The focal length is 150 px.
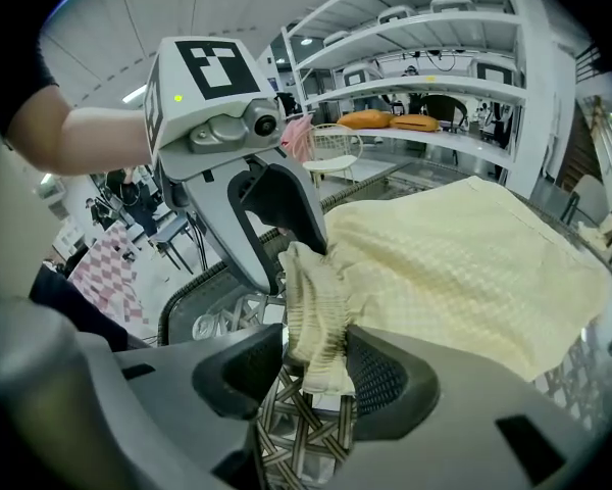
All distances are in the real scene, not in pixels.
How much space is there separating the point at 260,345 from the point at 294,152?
183.9cm

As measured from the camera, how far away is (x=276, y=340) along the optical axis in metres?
0.082

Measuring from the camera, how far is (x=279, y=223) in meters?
0.148

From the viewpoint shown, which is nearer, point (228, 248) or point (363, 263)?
point (228, 248)

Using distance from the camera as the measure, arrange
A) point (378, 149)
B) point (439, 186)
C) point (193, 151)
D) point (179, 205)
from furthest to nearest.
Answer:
1. point (378, 149)
2. point (439, 186)
3. point (179, 205)
4. point (193, 151)

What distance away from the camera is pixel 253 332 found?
0.078m

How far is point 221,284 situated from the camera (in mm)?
178

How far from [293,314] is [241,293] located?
0.090 m

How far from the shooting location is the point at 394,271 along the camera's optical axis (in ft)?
0.386

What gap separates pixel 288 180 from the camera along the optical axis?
128 mm

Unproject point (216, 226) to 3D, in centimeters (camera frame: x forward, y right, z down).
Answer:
(8.4, -5.3, -1.1)

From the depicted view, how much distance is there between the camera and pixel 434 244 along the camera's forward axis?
0.373 ft

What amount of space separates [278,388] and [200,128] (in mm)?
196

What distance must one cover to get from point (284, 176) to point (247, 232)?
2.43 inches

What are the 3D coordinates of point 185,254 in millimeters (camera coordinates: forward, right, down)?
(1543, -1406, 102)

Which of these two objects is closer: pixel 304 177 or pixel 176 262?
pixel 304 177

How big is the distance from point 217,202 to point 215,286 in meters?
0.132

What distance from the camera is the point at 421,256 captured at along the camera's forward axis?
11.5 cm

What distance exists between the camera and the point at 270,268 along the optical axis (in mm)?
100

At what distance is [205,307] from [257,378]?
13.0 cm

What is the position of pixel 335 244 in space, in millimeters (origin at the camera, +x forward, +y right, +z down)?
(147, 28, -1)

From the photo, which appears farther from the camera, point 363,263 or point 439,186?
point 439,186

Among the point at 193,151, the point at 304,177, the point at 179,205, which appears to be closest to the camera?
the point at 193,151
